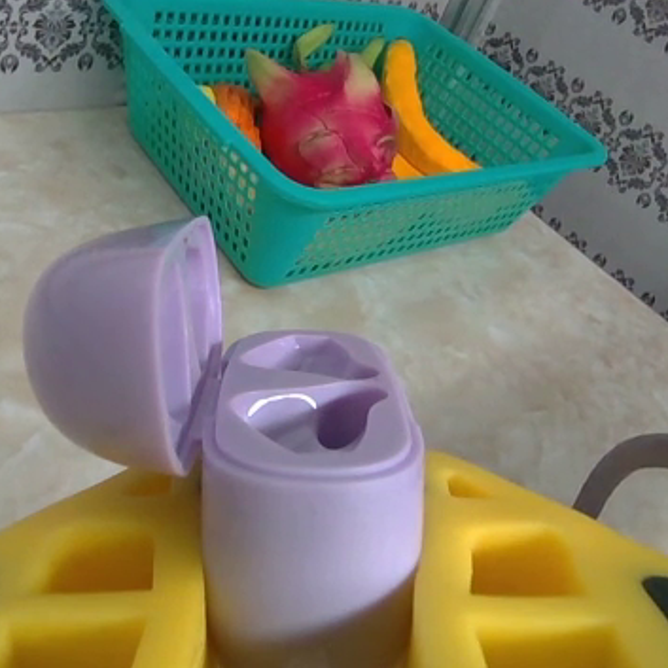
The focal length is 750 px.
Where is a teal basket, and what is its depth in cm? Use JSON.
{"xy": [284, 231], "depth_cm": 44.0}
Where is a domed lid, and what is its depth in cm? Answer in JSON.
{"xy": [123, 316], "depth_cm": 6.4}
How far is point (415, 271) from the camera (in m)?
0.567
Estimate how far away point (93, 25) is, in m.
0.552
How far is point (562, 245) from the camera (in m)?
0.682
